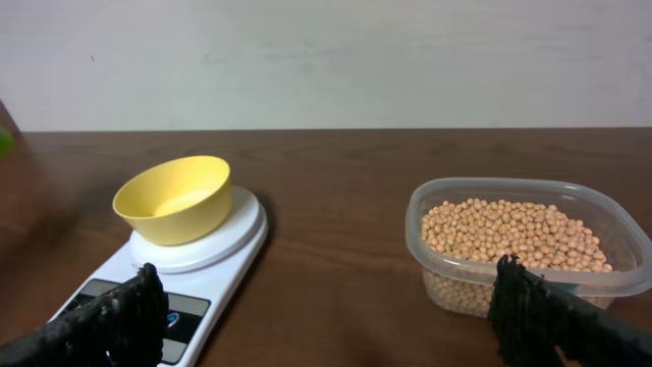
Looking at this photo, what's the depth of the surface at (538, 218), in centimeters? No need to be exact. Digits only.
28

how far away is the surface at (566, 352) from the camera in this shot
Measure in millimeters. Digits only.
62

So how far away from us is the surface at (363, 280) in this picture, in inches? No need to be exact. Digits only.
12

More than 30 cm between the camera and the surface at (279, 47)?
Yep

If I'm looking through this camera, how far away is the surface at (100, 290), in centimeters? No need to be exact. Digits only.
31

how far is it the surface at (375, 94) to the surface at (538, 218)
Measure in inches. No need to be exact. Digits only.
14

